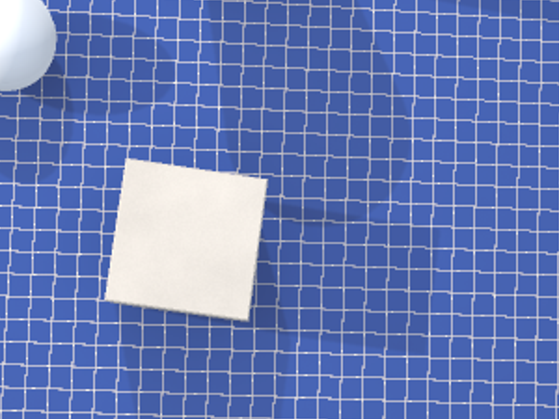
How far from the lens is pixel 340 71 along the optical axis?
37.4 cm

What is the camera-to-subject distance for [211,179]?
308mm

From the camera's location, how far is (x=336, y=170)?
14.51 inches

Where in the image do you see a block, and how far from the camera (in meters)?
(187, 241), 0.304 meters

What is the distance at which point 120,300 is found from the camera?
0.298 metres

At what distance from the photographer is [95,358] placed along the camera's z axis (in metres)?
0.345

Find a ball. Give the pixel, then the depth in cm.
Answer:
(0, 36), 31.6 cm

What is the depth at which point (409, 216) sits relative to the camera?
37.0 cm

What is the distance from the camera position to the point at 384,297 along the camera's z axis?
364mm
